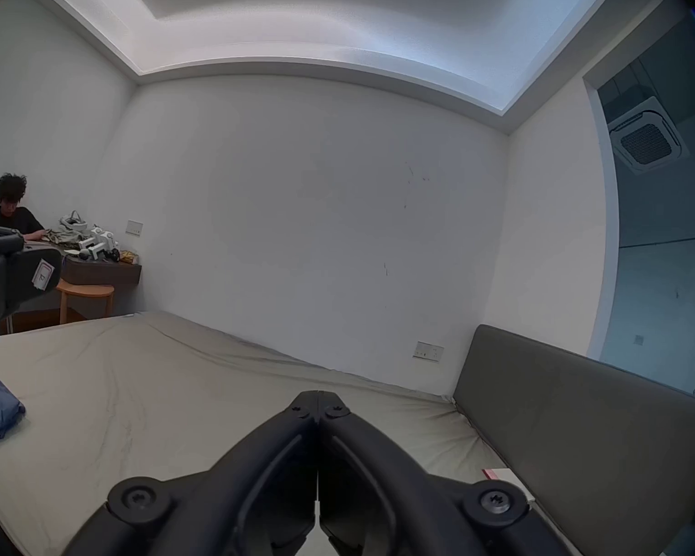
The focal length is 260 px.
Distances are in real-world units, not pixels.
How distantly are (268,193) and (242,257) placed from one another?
16.60 inches

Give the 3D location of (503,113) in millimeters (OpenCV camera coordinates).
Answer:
(1072, -1089, 1312)

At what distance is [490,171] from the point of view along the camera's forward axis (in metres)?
1.480

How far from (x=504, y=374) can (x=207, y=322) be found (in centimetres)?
167.4

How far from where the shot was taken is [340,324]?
4.771 feet

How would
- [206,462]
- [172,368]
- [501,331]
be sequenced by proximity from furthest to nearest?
[501,331]
[172,368]
[206,462]

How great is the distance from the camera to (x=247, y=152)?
1.461 meters

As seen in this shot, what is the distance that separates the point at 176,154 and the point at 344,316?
5.409 ft

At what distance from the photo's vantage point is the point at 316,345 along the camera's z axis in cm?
145.0

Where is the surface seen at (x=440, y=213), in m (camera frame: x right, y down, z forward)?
(0.562, -0.383, 1.472)

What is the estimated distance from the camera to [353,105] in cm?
147.8

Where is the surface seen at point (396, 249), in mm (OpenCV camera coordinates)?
(281, -166, 1466)

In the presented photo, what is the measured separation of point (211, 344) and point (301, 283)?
23.94 inches

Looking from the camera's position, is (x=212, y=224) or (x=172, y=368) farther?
(x=212, y=224)

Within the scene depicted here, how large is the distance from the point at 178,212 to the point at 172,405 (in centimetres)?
132.5

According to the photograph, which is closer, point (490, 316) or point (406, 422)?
point (406, 422)

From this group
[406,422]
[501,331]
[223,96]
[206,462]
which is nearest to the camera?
[206,462]

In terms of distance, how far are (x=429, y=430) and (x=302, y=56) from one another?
2307 millimetres

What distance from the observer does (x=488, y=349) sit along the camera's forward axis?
1224mm

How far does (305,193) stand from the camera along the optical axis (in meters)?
1.463

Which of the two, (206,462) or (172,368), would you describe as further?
(172,368)

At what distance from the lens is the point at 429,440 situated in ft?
2.922

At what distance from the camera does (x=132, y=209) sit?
144.4 centimetres
